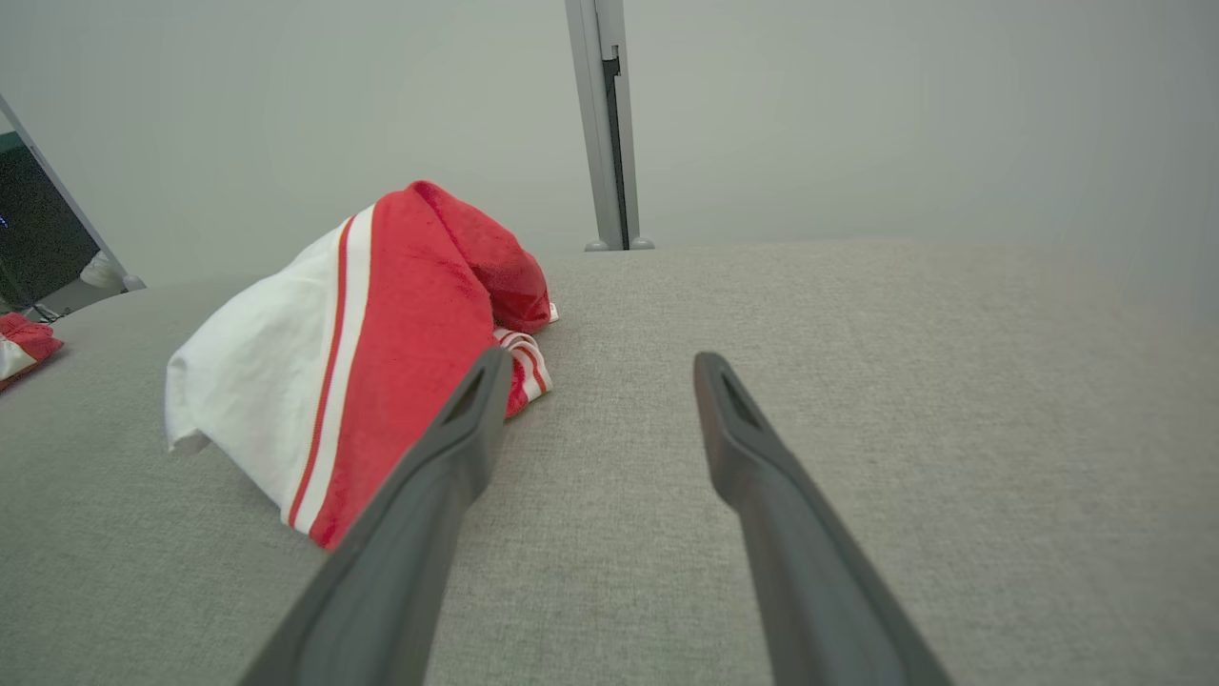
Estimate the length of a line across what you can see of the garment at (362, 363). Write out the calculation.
Real size: about 15.7 cm
Edge pixels: (233, 459), (521, 247)
Apparent size = sqrt((521 - 233)^2 + (459 - 247)^2) = 358 px
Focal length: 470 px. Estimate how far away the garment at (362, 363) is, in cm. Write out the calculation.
Depth = focal length * real size / apparent size = 470 * 15.7 / 358 = 20.6 cm
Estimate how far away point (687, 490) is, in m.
0.205
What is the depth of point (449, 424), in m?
0.084
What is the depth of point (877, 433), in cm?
21.8
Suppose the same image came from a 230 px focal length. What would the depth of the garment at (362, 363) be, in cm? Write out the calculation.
Depth = focal length * real size / apparent size = 230 * 15.7 / 358 = 10.1 cm
